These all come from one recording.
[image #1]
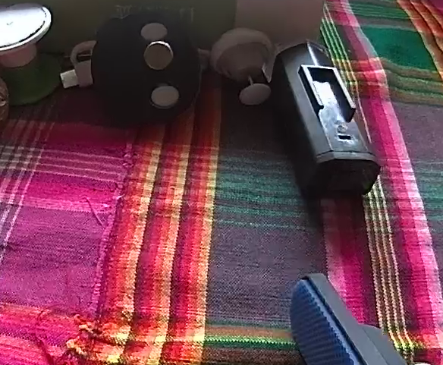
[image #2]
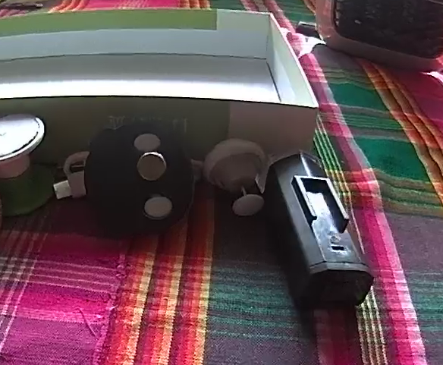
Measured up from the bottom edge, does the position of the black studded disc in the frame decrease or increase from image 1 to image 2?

Decrease

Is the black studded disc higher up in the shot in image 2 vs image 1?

No

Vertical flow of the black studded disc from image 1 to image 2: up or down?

Down

